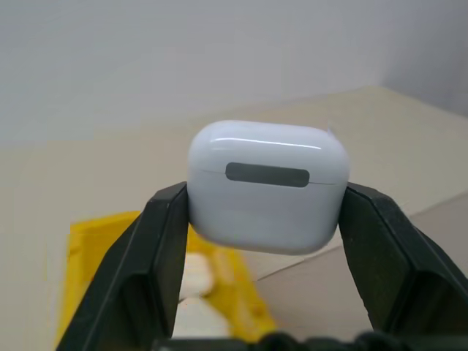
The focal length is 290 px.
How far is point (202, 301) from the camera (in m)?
0.228
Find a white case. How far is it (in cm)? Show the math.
Location: (267, 183)
Opposite edges: (188, 179), (343, 195)
Span in the image = √((343 − 188)² + (195 − 179)²) = 156 px
True span ≈ 4.8 cm
Distance from the camera = focal length × true span / span in the image = 290 × 4.8 / 156 = 8.9 cm
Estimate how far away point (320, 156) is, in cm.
8.3
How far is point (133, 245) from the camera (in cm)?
6.4
